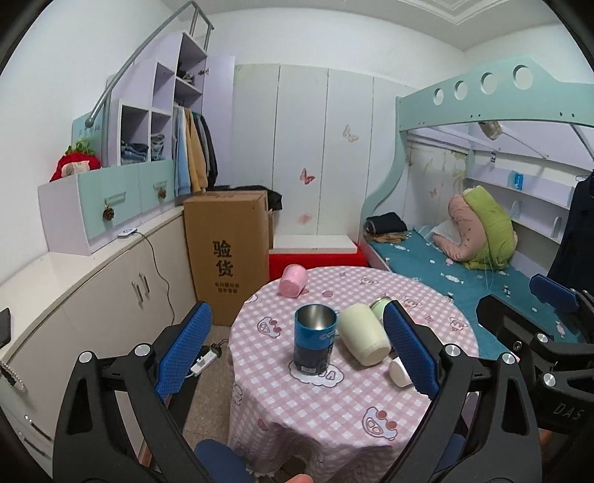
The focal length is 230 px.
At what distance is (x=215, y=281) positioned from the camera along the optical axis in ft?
4.20

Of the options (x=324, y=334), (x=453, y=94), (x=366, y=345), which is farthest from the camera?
(x=453, y=94)

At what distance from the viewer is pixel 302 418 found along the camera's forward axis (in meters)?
0.26

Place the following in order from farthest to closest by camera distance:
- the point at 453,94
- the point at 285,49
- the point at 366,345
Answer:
the point at 285,49 > the point at 453,94 > the point at 366,345

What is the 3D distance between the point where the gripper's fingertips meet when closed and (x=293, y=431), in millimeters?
265

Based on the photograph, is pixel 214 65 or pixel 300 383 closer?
pixel 300 383

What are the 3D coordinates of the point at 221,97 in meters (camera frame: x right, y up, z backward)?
(-0.600, 1.107, -1.463)

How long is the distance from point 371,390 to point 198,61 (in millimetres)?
2189

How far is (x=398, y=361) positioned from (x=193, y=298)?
4.323 ft

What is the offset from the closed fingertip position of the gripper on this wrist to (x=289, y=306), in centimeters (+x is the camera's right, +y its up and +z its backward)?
(-2.1, -12.6, -40.4)

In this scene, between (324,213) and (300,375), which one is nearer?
(300,375)

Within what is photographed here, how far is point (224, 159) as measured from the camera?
64.79 inches

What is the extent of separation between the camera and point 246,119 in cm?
161.3

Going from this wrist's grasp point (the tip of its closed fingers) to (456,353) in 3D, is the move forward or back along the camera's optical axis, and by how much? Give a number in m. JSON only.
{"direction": "back", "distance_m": 0.067}

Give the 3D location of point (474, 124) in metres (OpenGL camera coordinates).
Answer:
(1.781, 1.158, -1.557)

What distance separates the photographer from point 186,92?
1.30m

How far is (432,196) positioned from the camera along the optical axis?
74.41 inches

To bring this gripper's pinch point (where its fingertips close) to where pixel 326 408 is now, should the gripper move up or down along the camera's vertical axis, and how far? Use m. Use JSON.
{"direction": "down", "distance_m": 0.221}

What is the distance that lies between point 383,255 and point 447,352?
1.54 metres

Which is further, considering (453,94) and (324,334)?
(453,94)

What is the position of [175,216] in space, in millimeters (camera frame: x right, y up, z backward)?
(-645, 121, -1068)

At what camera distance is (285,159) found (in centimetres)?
175.1

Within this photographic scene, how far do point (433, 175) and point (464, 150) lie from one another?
51.4cm

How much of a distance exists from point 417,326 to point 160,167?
1.29 meters

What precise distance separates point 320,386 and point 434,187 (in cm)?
213.0

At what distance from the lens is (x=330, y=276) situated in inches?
26.58

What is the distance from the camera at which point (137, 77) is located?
2.424 feet
